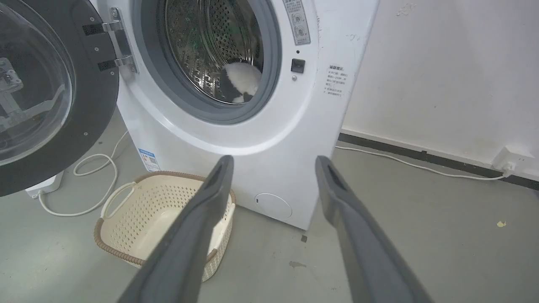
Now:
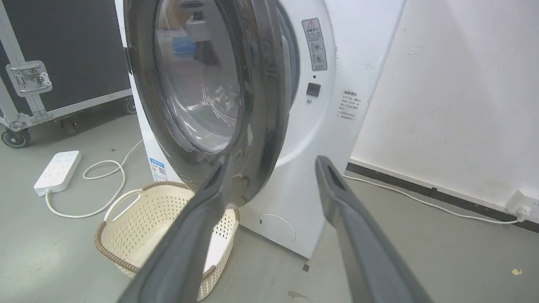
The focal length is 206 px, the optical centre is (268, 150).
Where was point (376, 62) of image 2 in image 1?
[362, 33]
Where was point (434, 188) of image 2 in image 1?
[424, 151]
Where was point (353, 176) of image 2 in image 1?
[344, 146]
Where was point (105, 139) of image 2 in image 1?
hidden
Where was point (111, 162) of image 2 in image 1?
[101, 156]
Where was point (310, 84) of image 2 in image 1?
[293, 60]
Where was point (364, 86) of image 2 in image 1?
[350, 59]
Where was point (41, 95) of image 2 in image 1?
[13, 94]
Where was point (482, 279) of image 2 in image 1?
[469, 234]
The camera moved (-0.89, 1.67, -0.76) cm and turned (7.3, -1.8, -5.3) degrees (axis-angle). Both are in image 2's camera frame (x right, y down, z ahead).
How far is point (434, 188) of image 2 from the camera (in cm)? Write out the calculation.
Match in image 1: (424, 151)
Lens distortion: small
Without the rotation = (424, 151) rotated by (-7.3, 1.8, 5.3) degrees = (435, 193)
Shift in y = 193 - 188 = 5 px, too small to triangulate
Depth by eye: about 83.0 cm
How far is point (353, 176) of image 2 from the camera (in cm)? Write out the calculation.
Match in image 1: (344, 146)
Lens distortion: small
Without the rotation = (344, 146) rotated by (-7.3, 1.8, 5.3) degrees = (351, 180)
Shift in y = 180 - 176 = 4 px, too small to triangulate
Depth by eye: about 95.2 cm
